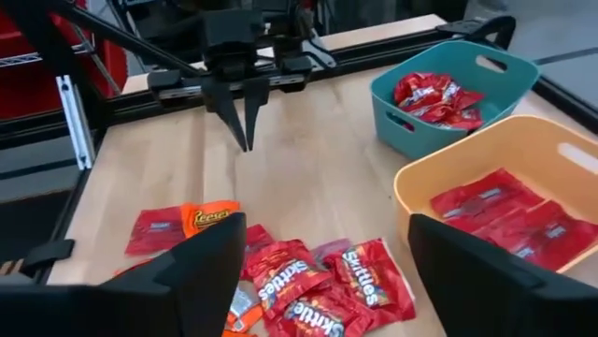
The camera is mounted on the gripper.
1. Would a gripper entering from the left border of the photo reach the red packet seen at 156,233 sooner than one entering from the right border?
yes
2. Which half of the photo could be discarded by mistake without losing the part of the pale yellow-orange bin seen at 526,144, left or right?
left
